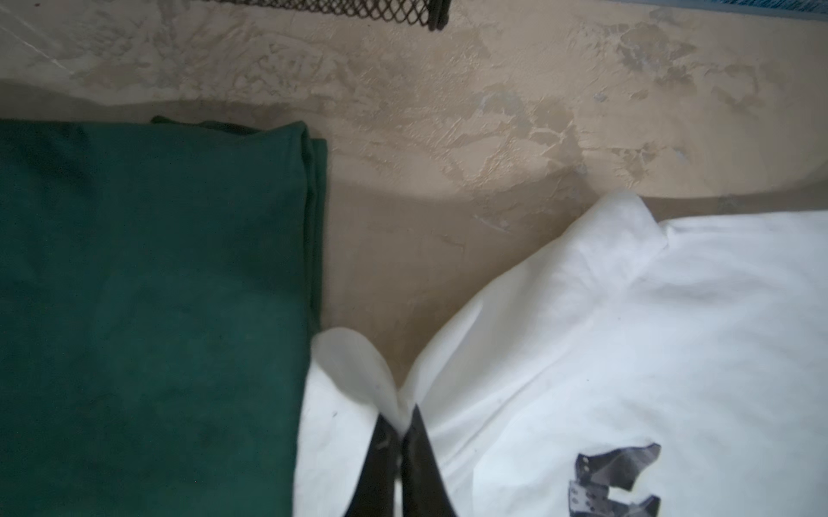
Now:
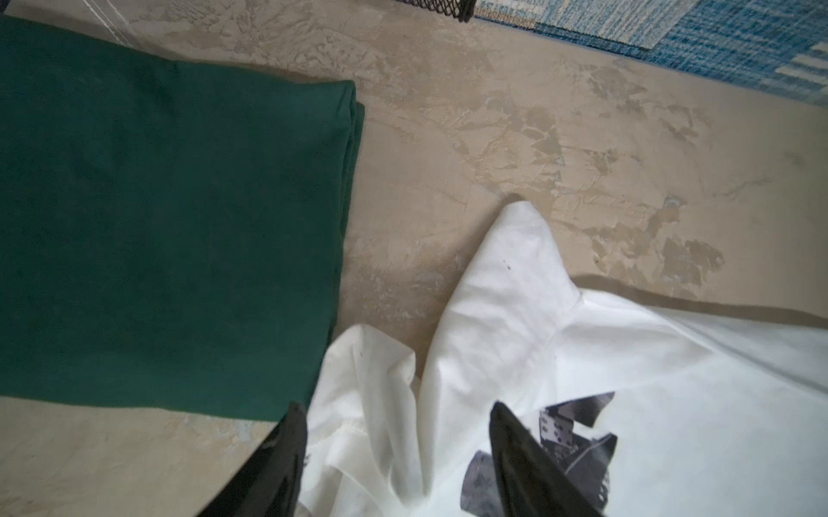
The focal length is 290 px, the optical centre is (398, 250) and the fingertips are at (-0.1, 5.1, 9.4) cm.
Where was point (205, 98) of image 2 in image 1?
[122, 169]
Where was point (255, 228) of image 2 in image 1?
[208, 329]
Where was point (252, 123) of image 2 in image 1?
[184, 196]
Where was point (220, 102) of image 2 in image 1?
[141, 172]
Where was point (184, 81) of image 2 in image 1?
[95, 150]
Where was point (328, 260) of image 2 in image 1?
[297, 362]
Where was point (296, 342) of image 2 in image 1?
[272, 463]
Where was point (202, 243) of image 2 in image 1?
[151, 355]
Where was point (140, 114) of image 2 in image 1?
[48, 204]
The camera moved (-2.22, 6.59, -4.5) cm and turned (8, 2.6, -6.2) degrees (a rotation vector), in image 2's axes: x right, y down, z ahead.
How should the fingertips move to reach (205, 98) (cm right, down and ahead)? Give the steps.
Same point in image 1: (122, 169)
Lens distortion: small
Without the rotation = (122, 169) rotated by (-8, -2.6, 6.2) degrees = (115, 179)
Parallax in x = 115 - 205 = -90 px
Pixels from centre = 115 - 398 = -283 px
Depth = (focal length × move right - pixels from centre × move ahead) / parallax = (290 × (-2.22) - (-283) × (-4.5)) / (-90) = (-643.8 - 1273.5) / (-90) = -1917.3 / (-90) = 21.3 cm
Right of the camera ≈ -14.2 cm
Down from the camera ≈ -10.4 cm
Offset = (right, down, depth) - fingertips = (-14.2, -10.4, 21.3) - (-0.1, 5.1, 9.4) = (-14.1, -15.5, 11.9) cm
Between the fingers? no
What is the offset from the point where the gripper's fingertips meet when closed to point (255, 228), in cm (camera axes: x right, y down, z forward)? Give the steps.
Same point in image 1: (208, 329)
Lens distortion: small
Without the rotation = (208, 329) rotated by (-8, -2.6, 6.2) degrees = (169, 354)
Parallax in y = 354 - 228 = 126 px
Pixels from centre = 354 - 250 = 104 px
Depth = (focal length × move down - pixels from centre × move ahead) / parallax = (290 × 6.59 - 104 × (-4.5)) / 126 = (1911.1 - (-468)) / 126 = 2379.1 / 126 = 18.9 cm
Right of the camera ≈ -9.4 cm
Down from the camera ≈ -1.3 cm
Offset = (right, down, depth) - fingertips = (-9.4, -1.3, 18.9) - (-0.1, 5.1, 9.4) = (-9.3, -6.4, 9.5) cm
Between the fingers? no
